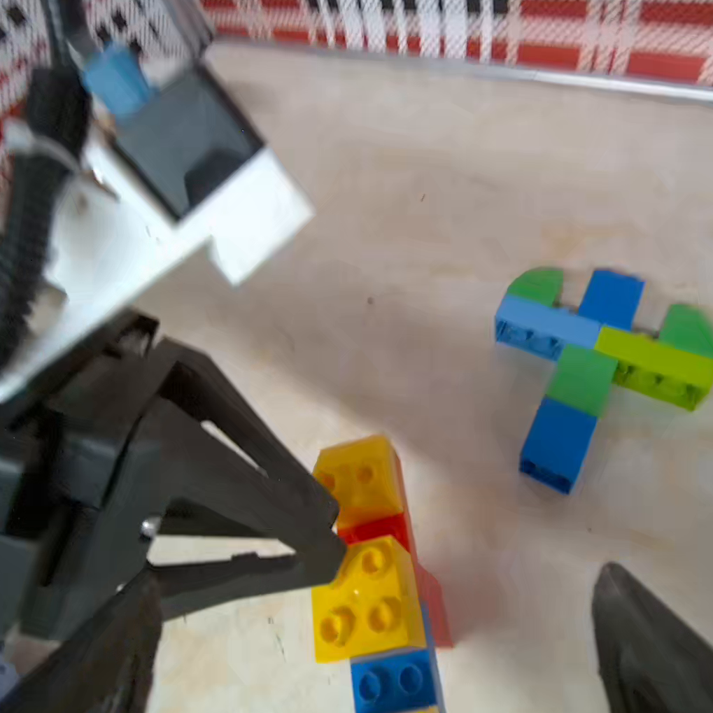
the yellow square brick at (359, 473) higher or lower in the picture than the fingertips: higher
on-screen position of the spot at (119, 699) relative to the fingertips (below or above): below
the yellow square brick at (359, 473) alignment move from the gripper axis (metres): 0.004 to the left, then 0.049 down
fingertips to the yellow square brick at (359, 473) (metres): 0.103
